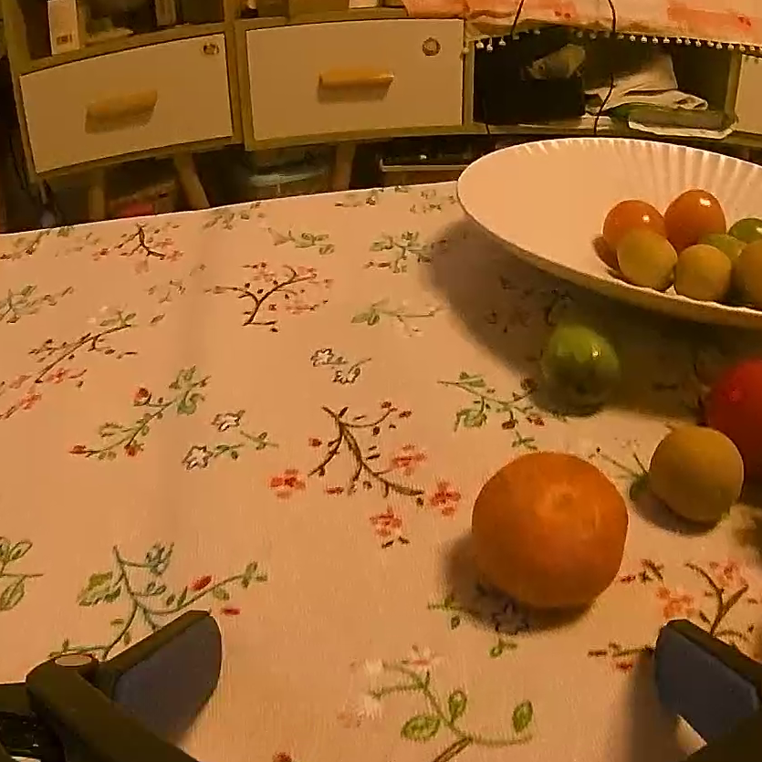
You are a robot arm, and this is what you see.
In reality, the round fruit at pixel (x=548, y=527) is 3.5 centimetres wide.
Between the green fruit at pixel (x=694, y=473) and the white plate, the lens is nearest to the green fruit.
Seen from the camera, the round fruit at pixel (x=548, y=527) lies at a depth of 14.6 centimetres.
